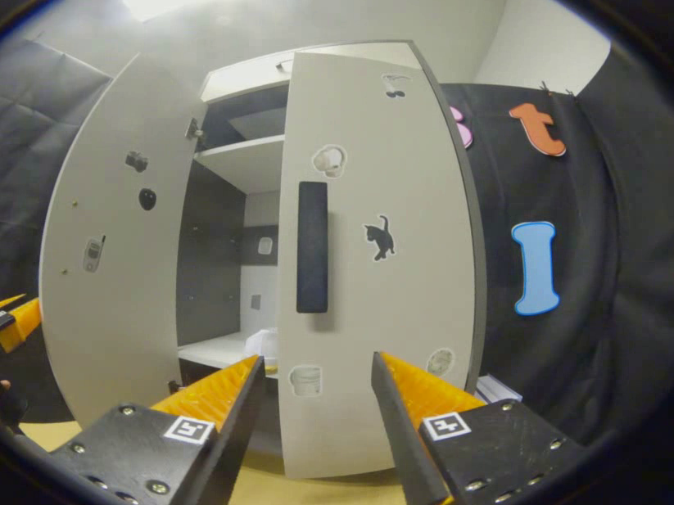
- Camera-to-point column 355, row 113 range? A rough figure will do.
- 32cm
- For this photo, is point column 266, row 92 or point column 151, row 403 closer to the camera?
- point column 151, row 403
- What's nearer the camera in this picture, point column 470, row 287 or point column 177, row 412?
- point column 177, row 412
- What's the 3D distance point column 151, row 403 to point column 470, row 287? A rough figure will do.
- 53cm
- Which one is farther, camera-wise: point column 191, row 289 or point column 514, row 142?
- point column 514, row 142
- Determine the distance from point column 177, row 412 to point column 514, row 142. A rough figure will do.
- 101cm
